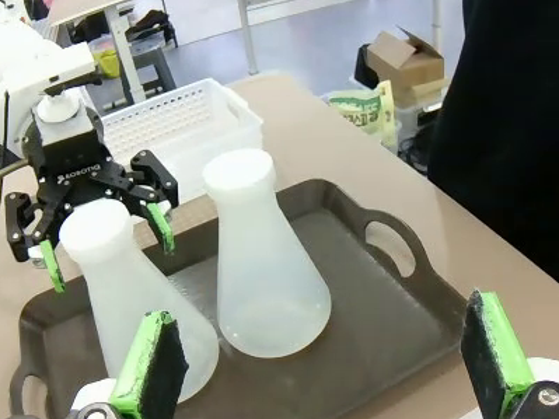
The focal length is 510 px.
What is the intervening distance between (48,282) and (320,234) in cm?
33.4

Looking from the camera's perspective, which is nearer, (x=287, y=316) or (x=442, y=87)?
(x=287, y=316)

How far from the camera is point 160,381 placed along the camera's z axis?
0.387 feet

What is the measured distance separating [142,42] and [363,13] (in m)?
1.830

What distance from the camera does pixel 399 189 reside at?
1.977 ft

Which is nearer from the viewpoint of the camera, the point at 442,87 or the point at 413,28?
the point at 442,87

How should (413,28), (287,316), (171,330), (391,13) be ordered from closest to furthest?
(171,330) < (287,316) < (413,28) < (391,13)

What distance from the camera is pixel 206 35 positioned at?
4.143 meters

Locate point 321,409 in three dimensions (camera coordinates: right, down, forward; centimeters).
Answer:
(3.2, 16.1, 38.6)

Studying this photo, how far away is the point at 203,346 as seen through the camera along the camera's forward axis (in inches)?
16.59

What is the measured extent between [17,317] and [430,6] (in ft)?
13.742

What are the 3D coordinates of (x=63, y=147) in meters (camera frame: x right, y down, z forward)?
(-0.181, -0.051, 0.398)

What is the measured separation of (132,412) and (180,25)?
4791 millimetres

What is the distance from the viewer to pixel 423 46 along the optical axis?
219.5 cm

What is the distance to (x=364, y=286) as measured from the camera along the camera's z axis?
483 mm

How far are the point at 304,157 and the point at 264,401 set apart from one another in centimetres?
37.8

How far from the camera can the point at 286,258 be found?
15.33 inches

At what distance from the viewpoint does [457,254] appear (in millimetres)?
498

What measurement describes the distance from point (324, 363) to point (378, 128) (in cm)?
171.2

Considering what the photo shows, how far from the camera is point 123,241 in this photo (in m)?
0.349

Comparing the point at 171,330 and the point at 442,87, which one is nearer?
the point at 171,330

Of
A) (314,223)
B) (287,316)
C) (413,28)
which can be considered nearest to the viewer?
(287,316)

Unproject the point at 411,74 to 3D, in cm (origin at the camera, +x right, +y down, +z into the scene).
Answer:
(57.0, -58.8, 211.0)
